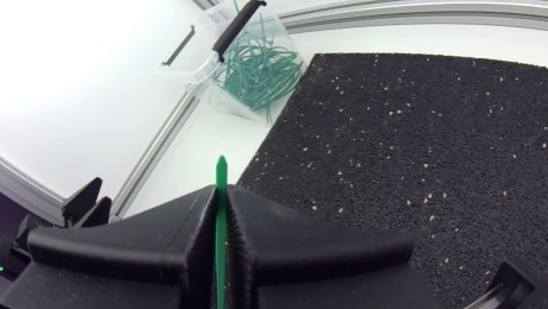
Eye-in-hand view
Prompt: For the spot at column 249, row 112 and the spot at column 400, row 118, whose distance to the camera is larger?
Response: spot at column 249, row 112

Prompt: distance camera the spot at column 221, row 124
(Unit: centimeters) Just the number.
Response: 59.1

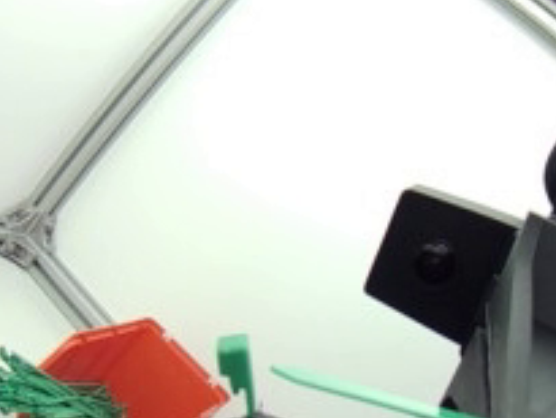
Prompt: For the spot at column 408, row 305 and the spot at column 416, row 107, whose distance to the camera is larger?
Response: spot at column 416, row 107

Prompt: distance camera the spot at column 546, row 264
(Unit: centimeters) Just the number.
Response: 15.8

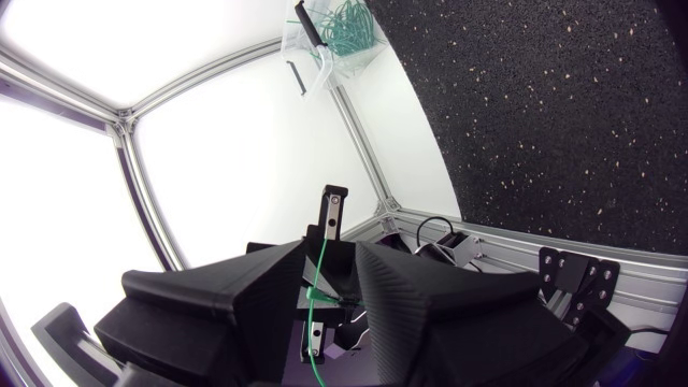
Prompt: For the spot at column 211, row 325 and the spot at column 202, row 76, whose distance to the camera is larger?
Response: spot at column 202, row 76

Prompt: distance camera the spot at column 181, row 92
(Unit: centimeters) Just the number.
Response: 68.1

